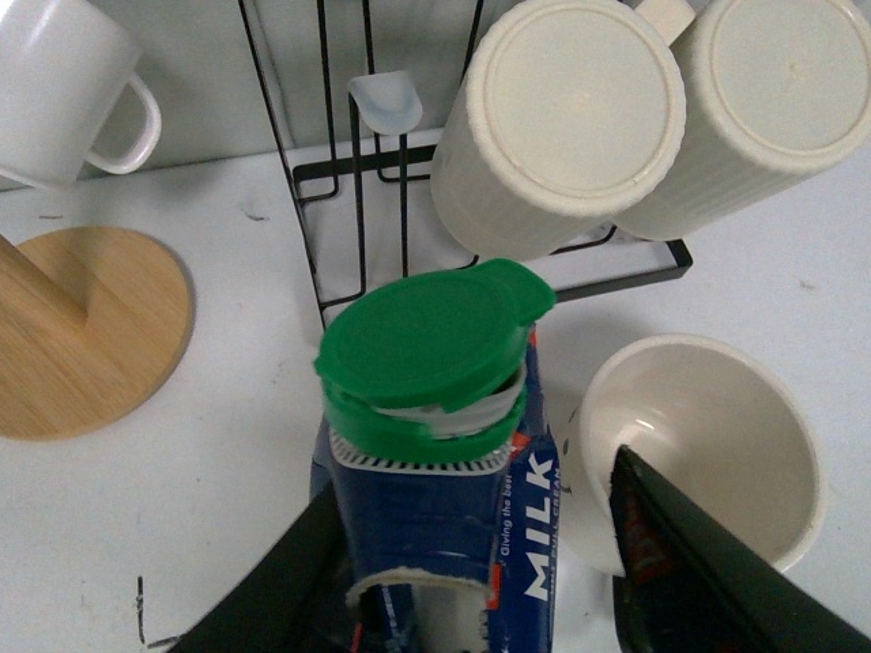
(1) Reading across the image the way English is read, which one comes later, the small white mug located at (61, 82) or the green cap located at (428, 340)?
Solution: the green cap
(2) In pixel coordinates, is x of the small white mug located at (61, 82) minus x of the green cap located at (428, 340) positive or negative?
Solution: negative
